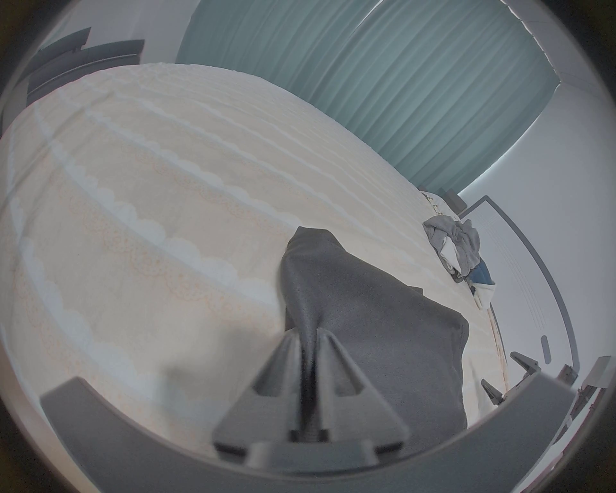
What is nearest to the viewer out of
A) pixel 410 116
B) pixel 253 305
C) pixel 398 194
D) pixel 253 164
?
pixel 253 305

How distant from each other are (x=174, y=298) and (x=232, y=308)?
0.115ft

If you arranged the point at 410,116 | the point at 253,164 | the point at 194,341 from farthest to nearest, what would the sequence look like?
the point at 410,116
the point at 253,164
the point at 194,341

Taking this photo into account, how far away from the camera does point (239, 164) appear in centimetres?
17.2

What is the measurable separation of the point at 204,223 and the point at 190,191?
37 mm

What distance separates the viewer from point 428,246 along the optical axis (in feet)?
1.302

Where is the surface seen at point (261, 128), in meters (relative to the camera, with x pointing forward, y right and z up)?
(0.261, -0.083, 0.217)

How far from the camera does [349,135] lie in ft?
2.624

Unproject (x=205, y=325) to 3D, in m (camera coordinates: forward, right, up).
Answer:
(0.079, -0.056, -0.044)

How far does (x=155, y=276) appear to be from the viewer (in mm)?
76

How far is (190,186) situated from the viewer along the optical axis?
12.3cm

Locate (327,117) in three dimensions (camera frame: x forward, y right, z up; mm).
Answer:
(851, 124, 782)

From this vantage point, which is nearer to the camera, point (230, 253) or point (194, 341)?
point (194, 341)

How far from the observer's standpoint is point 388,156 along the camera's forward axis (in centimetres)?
131.2

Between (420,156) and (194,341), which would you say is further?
(420,156)

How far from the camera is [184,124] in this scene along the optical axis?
0.162 metres

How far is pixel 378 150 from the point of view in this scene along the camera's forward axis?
1.303m

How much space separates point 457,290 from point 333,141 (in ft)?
1.943

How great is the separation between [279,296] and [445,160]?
1.887 m

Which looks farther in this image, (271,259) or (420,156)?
(420,156)

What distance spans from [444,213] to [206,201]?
1.306m

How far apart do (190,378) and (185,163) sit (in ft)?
0.578

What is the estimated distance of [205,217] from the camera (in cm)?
11.6
